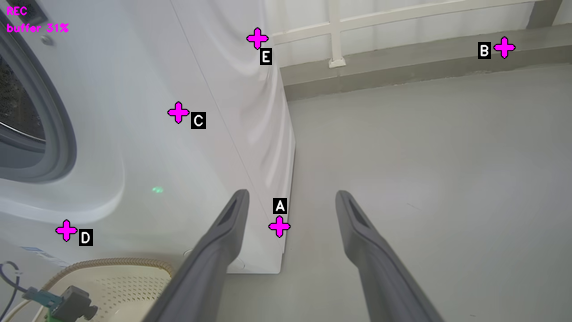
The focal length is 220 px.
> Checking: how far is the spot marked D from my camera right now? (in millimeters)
361 mm
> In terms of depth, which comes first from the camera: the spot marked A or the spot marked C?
the spot marked C
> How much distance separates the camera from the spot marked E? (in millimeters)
382 mm
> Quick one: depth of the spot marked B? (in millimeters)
742 mm
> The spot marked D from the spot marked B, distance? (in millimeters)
1330 mm
